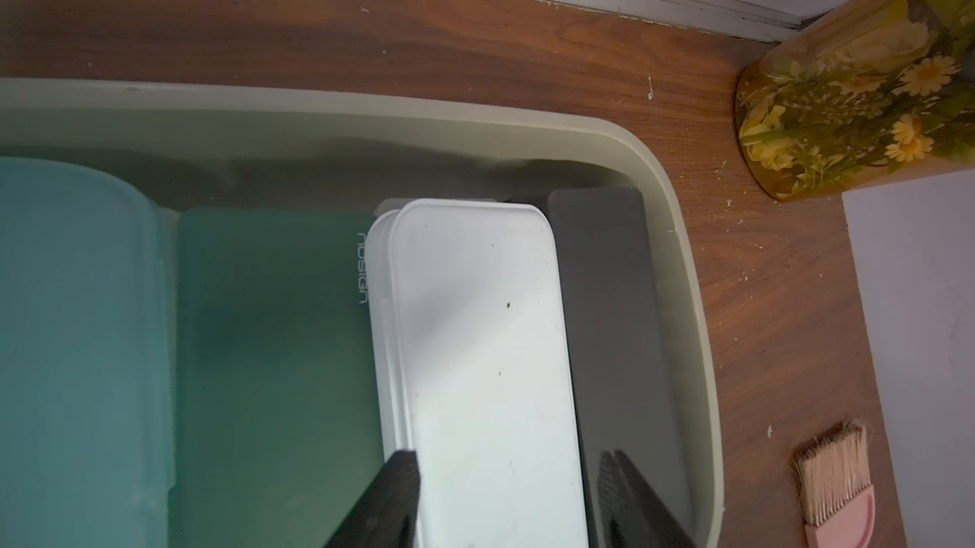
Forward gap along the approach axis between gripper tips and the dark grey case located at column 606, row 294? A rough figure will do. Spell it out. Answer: Ten centimetres
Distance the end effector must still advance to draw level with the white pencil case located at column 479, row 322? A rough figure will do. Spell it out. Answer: Six centimetres
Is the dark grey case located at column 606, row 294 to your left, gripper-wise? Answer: No
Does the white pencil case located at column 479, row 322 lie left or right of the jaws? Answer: Left
